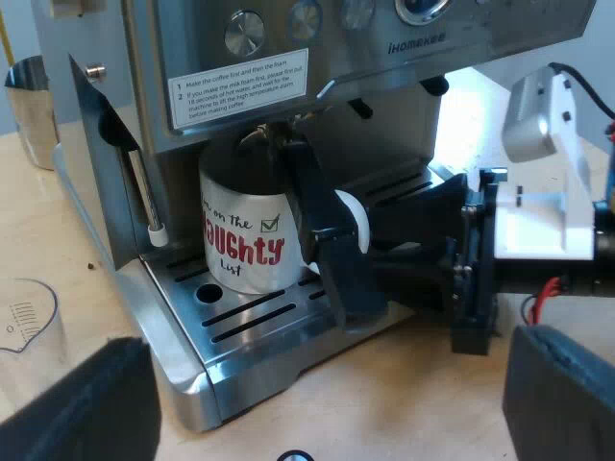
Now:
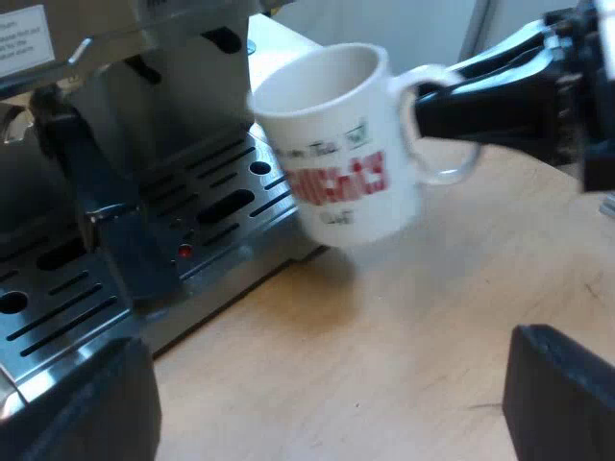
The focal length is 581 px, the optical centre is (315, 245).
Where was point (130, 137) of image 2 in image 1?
[324, 161]
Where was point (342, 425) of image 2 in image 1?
out of view
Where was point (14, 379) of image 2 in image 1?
[204, 361]
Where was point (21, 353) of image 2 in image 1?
[212, 340]
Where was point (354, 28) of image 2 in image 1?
[529, 71]
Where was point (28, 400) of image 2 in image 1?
[213, 382]
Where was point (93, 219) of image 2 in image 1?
[317, 237]
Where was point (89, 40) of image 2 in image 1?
[334, 81]
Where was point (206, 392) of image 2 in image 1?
[358, 409]
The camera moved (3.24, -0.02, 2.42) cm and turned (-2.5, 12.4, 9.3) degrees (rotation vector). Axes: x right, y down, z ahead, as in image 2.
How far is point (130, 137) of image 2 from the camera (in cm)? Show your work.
In image 1: (324, 161)
Lens distortion: small
With the camera's turn undone = (324, 161) rotated by (2.5, -12.4, -9.3) degrees = (180, 143)
Disparity in x = 180 - 130 = 50 px
Pixels from centre = 180 - 315 = -135 px
Depth = (focal length * move right - pixels from centre * move ahead) / disparity = (581 * 3.24 - (-135) * 2.42) / 50 = (1882.44 - (-326.7)) / 50 = 2209.14 / 50 = 44.2 cm
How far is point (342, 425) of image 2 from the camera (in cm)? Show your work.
In image 1: out of view, so can't triangulate
Depth ~ 40.1 cm
